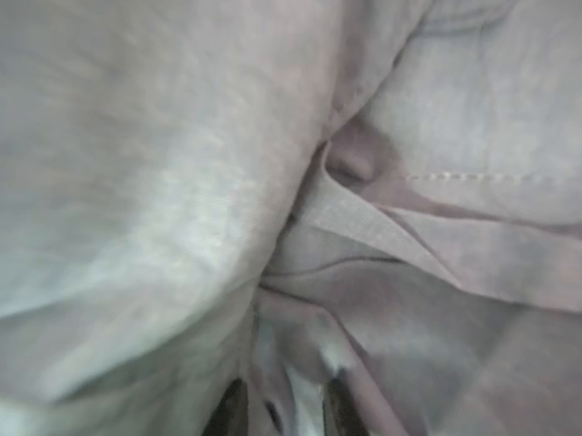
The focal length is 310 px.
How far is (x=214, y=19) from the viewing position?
0.06 m

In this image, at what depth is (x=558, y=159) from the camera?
63mm

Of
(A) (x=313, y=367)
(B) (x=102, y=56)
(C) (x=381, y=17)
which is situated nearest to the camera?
(B) (x=102, y=56)

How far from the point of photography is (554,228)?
65 mm

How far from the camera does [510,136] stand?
0.222 feet

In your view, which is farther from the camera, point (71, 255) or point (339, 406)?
point (339, 406)

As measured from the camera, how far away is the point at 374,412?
84mm

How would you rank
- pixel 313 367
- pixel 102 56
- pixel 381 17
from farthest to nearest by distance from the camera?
pixel 313 367 → pixel 381 17 → pixel 102 56

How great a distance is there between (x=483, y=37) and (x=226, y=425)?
0.332ft

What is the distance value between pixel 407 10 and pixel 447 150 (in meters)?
0.03

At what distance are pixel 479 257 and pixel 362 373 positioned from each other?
1.68 inches

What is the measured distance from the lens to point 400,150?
82 mm

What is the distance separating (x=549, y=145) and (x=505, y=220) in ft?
0.05

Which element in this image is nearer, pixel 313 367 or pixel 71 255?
pixel 71 255

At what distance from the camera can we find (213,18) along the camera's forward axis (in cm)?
5.5

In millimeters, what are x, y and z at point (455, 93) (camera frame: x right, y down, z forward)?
(38, -27, 73)

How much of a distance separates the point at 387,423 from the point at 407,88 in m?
0.08

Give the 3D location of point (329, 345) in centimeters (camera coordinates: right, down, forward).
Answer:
(1.1, 3.5, 9.1)

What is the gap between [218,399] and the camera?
8.3 cm

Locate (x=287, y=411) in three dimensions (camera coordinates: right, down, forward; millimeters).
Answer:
(-1, 58, 98)

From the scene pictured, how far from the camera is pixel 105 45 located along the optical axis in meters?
0.05

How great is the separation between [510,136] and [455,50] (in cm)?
2.2

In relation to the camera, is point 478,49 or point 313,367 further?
point 313,367
